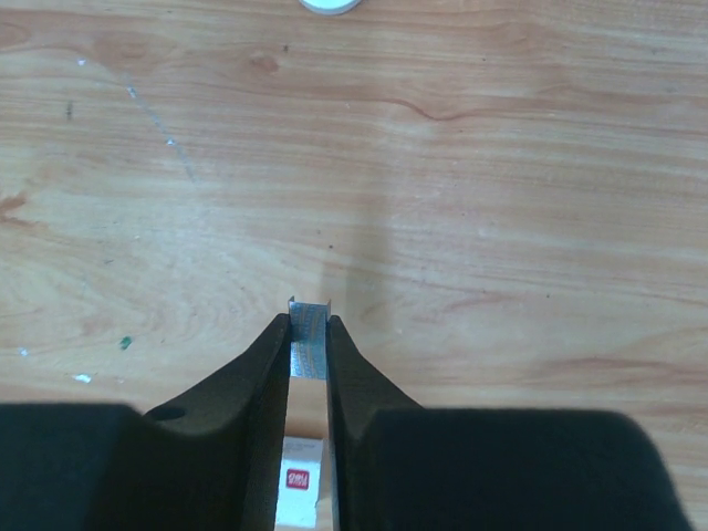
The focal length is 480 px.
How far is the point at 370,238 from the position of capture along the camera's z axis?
172 millimetres

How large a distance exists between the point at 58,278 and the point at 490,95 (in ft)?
0.562

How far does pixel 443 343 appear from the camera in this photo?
0.594 ft

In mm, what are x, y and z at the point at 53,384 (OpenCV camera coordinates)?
(-122, 49, 186)

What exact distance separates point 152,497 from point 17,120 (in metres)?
0.175

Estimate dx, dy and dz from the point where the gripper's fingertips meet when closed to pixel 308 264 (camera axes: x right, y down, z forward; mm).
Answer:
(-3, -19, 25)

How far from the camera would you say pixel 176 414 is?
70mm

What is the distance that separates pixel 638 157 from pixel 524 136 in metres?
0.039

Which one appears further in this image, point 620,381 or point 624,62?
point 620,381

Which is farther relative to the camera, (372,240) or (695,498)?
(695,498)

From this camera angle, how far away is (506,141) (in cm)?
16.3

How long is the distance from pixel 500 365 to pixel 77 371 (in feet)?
0.546

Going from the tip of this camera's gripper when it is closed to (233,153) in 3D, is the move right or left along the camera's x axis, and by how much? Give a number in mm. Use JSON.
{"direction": "left", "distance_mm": 28}

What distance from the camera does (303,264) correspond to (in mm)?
174

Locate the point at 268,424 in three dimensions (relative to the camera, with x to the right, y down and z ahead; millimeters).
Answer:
(-16, 30, 89)

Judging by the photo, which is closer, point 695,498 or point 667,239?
point 667,239

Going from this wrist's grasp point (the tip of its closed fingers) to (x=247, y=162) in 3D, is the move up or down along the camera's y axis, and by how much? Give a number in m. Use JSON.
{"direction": "up", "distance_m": 0.055}

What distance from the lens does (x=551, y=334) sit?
180mm

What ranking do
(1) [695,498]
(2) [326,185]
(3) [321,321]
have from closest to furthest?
1. (3) [321,321]
2. (2) [326,185]
3. (1) [695,498]

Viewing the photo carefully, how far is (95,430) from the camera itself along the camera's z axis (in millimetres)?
32

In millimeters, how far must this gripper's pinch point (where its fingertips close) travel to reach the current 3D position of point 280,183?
53

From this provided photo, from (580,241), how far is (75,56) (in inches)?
7.36

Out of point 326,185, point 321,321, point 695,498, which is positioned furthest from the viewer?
point 695,498

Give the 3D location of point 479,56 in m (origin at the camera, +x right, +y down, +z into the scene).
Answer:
(0.041, -0.068, 0.157)

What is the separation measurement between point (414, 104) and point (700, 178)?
100 millimetres

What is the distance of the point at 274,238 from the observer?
6.76 inches

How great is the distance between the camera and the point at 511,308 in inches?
6.98
